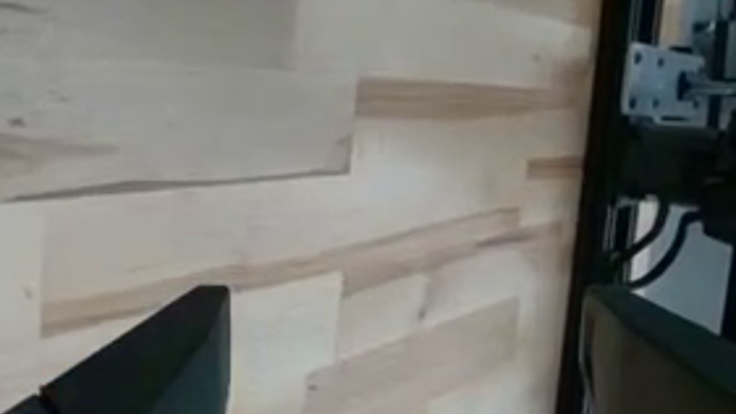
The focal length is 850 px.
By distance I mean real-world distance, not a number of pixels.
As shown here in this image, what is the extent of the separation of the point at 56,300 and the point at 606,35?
0.447 metres

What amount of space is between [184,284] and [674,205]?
41.3cm

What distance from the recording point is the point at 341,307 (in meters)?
0.389

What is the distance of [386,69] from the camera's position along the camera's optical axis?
0.387 m

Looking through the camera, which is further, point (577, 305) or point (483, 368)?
point (577, 305)

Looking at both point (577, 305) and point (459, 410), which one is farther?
point (577, 305)

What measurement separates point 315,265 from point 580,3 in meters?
0.294

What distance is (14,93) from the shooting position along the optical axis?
238mm

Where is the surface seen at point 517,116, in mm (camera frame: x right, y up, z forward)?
(88, 54, 505)

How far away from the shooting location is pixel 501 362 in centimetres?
54.2

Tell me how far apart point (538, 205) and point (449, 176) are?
0.120m

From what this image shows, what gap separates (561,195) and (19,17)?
0.417 metres

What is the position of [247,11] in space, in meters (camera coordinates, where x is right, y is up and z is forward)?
(-0.045, 0.072, 0.309)

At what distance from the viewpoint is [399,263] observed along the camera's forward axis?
0.424 m

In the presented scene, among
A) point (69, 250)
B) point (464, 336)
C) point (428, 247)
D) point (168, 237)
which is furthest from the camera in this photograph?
point (464, 336)

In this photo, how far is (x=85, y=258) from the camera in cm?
26.8

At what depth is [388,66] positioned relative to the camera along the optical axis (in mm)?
389

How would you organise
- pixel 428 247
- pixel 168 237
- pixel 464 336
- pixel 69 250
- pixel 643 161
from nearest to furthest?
pixel 69 250, pixel 168 237, pixel 428 247, pixel 464 336, pixel 643 161

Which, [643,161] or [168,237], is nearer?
[168,237]

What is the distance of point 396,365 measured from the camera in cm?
43.8

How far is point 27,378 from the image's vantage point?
25.7cm

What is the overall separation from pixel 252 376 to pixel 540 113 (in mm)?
273

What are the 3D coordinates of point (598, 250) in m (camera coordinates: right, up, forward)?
(0.162, -0.030, 0.610)
